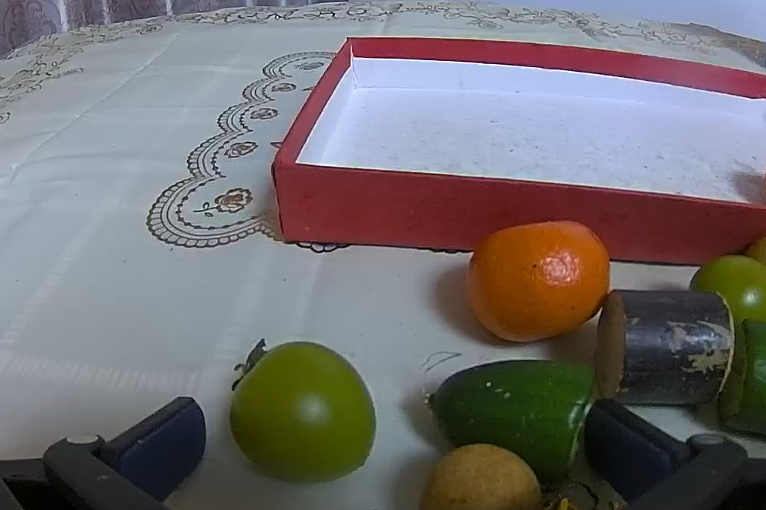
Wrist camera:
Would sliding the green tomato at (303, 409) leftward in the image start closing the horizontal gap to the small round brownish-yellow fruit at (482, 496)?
No

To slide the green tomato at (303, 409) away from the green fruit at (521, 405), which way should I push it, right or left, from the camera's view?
Left

